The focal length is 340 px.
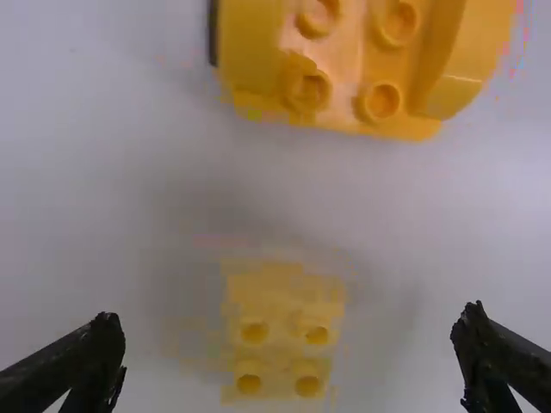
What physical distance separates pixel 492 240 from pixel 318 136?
0.233ft

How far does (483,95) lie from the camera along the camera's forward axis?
10.0 cm

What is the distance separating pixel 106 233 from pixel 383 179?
8.6 centimetres

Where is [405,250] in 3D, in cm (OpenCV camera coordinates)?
(4.1, 1.4, 11.2)

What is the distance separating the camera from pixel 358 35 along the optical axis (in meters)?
0.071

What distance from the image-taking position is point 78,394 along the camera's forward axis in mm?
81

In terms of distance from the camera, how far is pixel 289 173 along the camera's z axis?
10.1 centimetres

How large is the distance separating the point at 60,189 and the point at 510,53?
136 millimetres

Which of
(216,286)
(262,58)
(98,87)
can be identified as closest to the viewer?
(262,58)

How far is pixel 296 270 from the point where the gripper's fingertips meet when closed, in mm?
22

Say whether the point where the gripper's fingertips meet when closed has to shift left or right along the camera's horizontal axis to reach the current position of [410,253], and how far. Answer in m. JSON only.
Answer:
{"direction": "right", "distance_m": 0.042}

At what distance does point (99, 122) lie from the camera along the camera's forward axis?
91 mm

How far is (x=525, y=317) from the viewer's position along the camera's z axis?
12.6cm

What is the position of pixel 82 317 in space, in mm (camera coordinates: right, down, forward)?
(-65, 35, 108)

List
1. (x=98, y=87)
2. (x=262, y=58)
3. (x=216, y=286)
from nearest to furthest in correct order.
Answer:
(x=262, y=58) < (x=98, y=87) < (x=216, y=286)

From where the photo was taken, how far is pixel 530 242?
11.6cm

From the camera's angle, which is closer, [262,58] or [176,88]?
[262,58]

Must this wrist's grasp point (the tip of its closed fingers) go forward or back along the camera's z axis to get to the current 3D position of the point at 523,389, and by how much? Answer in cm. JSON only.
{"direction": "back", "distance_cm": 2.6}

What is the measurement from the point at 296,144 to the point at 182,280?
0.184 feet

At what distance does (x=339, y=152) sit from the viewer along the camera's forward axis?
100 mm

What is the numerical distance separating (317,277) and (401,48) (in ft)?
0.233

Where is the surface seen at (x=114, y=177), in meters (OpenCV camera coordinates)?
(-0.048, -0.009, 0.096)

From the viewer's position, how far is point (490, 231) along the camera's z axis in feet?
0.372

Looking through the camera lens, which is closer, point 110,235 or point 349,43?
point 349,43

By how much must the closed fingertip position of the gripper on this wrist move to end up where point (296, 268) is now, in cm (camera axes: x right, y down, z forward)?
(0.4, -1.5, 1.5)

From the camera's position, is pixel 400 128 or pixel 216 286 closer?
pixel 400 128

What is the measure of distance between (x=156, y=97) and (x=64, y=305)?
0.237 feet
